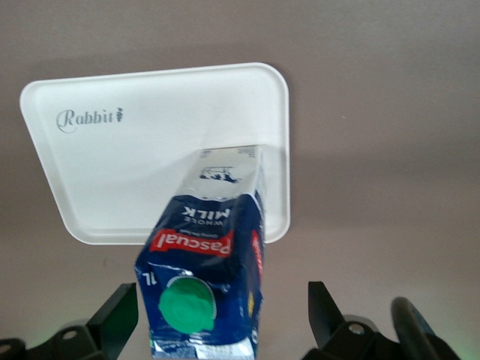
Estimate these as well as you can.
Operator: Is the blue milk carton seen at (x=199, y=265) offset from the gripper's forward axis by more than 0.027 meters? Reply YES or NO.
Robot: NO
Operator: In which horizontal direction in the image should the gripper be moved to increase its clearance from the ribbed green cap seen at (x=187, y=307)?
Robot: right
